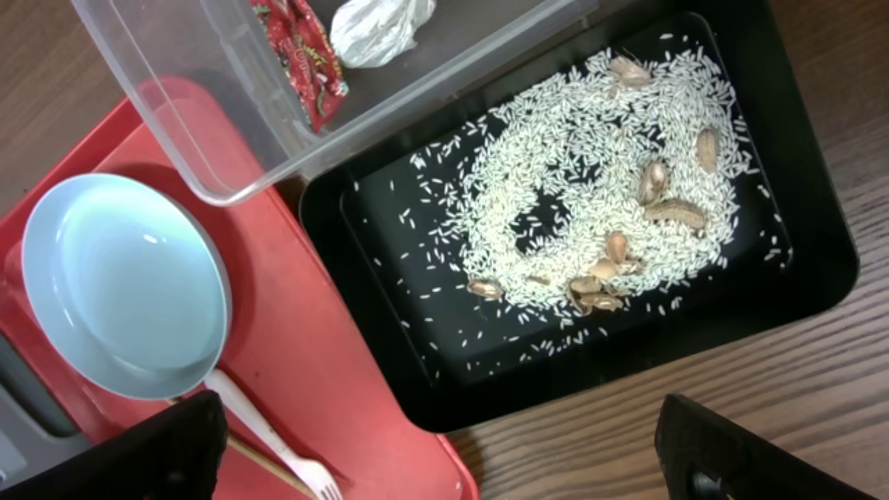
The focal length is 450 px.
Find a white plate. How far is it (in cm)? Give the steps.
Position in the image: (121, 263)
Opposite edges: (40, 199), (209, 368)
Span in pixels = √((209 - 40)² + (368 - 199)²) = 239 px
Physical span ≈ 18.1 cm
Depth = focal length × physical span / span in pixels = 450 × 18.1 / 239 = 34.1 cm
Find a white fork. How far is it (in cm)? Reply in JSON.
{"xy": [310, 471], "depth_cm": 36.8}
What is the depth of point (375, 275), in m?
0.322
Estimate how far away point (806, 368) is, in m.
0.280
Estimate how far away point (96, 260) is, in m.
0.364
